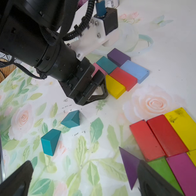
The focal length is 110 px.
- how about the purple triangle seen at 129,166, up or down from the gripper's centerline in the gripper cam?
- down
- Tell me the sideways distance I'd have to cover to line up with the purple triangle seen at 129,166.
- 69mm to the right
- What's the distance from my viewpoint to the purple triangle seen at 129,166?
- 169mm
